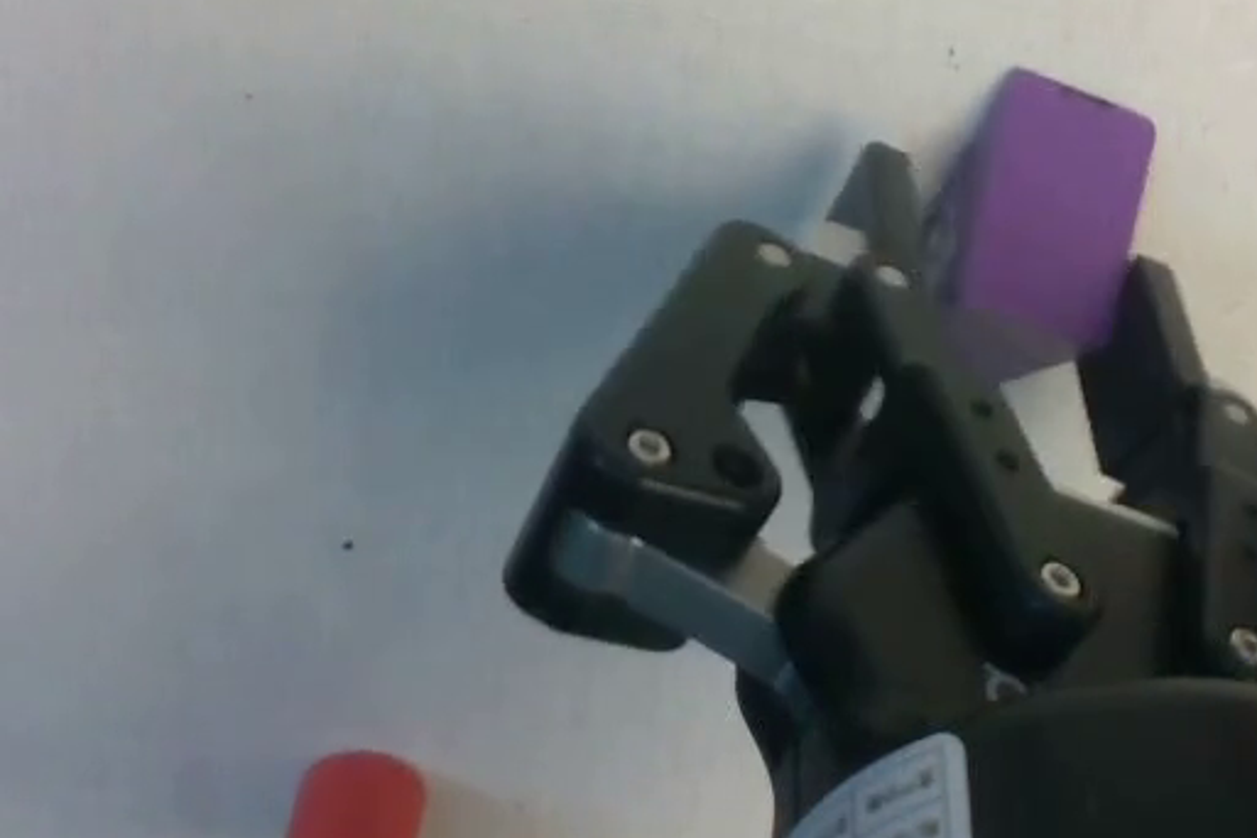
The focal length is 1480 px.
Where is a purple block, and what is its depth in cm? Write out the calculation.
Position in the image: (1032, 219)
Opposite edges: (935, 205), (1127, 255)
Span in the image = √((1127 - 935)² + (255 - 205)²) = 198 px
Real span ≈ 3.3 cm
Distance = focal length × real span / span in the image = 1480 × 3.3 / 198 = 24.7 cm
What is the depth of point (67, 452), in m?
0.286
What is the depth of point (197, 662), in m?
0.324
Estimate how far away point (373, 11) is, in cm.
23.5
